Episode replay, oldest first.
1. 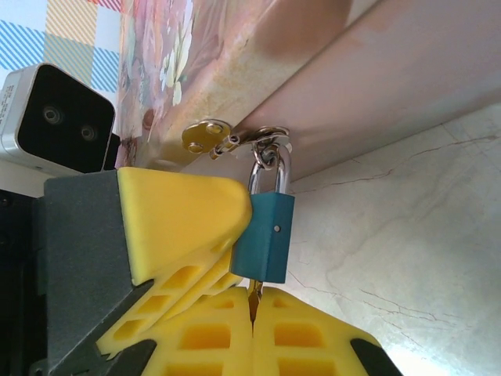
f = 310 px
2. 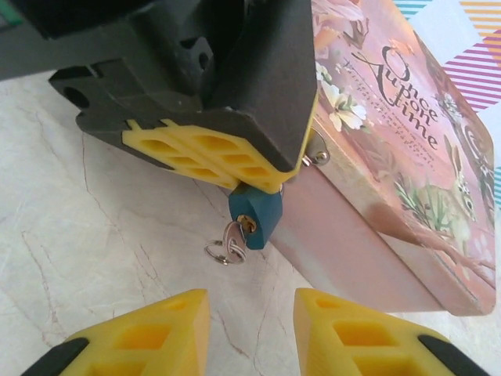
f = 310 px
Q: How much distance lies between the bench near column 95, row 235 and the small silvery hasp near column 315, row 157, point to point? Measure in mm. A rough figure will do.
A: Approximately 107 millimeters.
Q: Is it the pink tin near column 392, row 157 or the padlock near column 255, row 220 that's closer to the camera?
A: The padlock, it seems.
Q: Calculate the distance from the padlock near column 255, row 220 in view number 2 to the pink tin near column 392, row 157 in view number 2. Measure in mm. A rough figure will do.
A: Close to 79 millimeters.
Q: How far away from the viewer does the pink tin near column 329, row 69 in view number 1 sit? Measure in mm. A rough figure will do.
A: I'd estimate 65 millimeters.
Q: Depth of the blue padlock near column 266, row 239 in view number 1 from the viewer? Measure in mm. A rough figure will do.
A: About 82 millimeters from the camera.
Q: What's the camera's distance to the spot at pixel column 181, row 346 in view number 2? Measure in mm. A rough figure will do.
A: Depth: 62 millimeters.
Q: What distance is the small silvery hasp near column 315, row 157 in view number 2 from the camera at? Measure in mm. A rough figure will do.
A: Estimated at 131 millimeters.
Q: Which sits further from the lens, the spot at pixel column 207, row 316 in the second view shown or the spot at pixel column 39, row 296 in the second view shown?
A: It would be the spot at pixel column 39, row 296 in the second view shown.
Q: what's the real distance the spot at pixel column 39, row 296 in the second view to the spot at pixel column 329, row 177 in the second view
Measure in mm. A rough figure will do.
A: It comes to 130 millimeters.
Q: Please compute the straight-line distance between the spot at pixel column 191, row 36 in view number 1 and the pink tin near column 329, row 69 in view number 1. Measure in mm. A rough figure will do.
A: Roughly 40 millimeters in a straight line.
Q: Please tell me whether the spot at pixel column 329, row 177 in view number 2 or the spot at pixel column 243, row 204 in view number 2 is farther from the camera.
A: The spot at pixel column 329, row 177 in view number 2 is farther.
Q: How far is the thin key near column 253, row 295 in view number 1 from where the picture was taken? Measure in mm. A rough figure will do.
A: 84 millimeters from the camera.
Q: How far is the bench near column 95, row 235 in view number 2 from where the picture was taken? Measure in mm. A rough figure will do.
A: I'd say 143 millimeters.
